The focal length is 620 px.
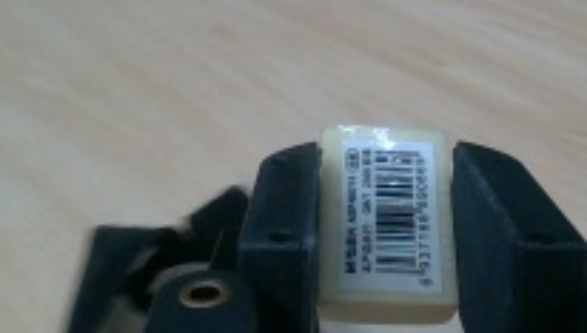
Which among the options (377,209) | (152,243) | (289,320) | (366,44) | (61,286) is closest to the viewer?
(289,320)

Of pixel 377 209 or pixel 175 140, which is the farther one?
pixel 175 140

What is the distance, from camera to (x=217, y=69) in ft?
1.251

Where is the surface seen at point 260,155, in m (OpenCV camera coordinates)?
(-0.017, -0.006, 0.330)

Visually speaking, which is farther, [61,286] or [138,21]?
[138,21]

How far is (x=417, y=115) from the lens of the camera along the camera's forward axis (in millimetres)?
336

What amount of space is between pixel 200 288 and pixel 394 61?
0.313 meters

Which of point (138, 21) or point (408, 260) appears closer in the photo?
point (408, 260)

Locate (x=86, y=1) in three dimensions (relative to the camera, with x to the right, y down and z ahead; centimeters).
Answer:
(-14.6, -11.8, 44.9)

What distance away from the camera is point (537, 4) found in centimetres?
38.6

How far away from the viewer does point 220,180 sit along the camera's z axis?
323mm

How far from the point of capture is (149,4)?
43.6cm

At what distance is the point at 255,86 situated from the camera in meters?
0.367

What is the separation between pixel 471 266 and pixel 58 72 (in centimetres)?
36.5

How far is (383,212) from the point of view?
10.0 cm

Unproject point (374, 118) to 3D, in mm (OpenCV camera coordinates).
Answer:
(45, -26, 338)

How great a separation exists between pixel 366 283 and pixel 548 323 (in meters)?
0.028

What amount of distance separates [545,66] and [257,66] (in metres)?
0.168

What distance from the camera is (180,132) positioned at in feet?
1.147

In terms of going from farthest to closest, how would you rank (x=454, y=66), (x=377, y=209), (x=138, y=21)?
(x=138, y=21), (x=454, y=66), (x=377, y=209)

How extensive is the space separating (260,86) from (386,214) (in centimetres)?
27.5

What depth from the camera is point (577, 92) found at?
1.088 feet

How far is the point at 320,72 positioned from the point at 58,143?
15.5cm
